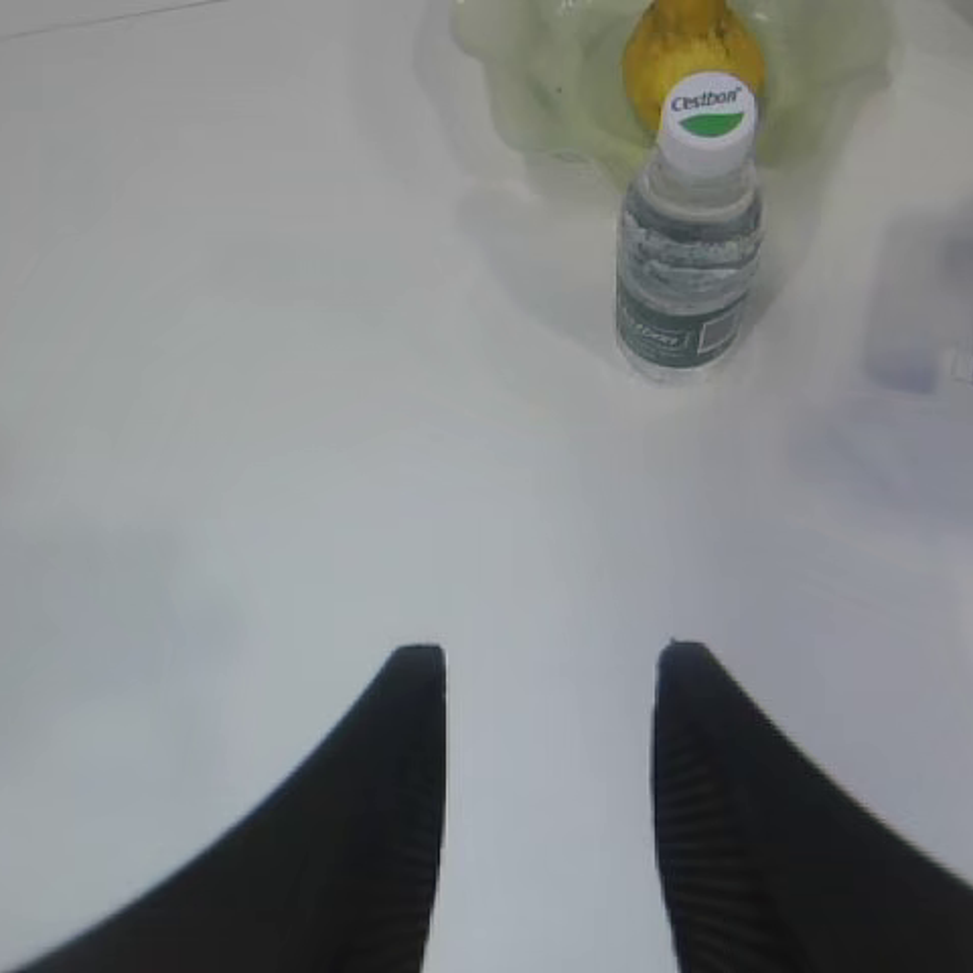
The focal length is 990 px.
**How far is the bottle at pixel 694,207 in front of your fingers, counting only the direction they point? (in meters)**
0.268

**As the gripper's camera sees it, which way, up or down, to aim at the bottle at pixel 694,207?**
up

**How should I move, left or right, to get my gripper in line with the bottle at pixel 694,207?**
right

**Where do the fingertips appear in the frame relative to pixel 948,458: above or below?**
below

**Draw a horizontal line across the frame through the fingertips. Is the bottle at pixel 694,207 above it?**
yes

